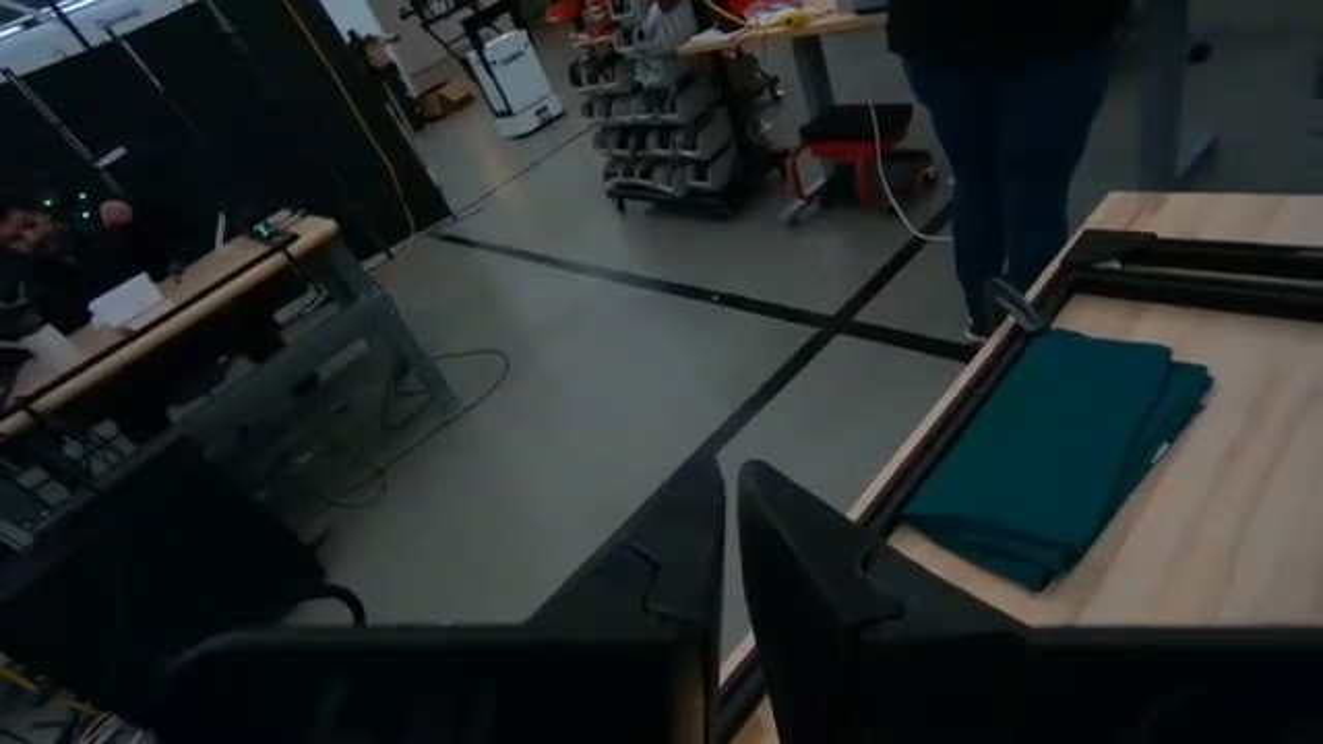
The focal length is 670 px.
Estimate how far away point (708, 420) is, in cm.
220.8
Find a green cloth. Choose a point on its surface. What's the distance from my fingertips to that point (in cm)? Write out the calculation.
Where the fingertips would meet: pixel (728, 495), depth ≈ 11.0 cm
Green cloth: pixel (1096, 401), depth ≈ 52.5 cm
Ahead = object depth − fingertip depth = 52.5 − 11.0 = 41.5 cm
Right of the fingertips ≈ 33.0 cm
Down from the fingertips ≈ 0.0 cm
Total distance = √(ahead² + right² + down²) = √(41.5² + 33.0² + 0.0²) = 53.0 cm
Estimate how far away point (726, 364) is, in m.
2.418
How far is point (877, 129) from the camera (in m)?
2.831
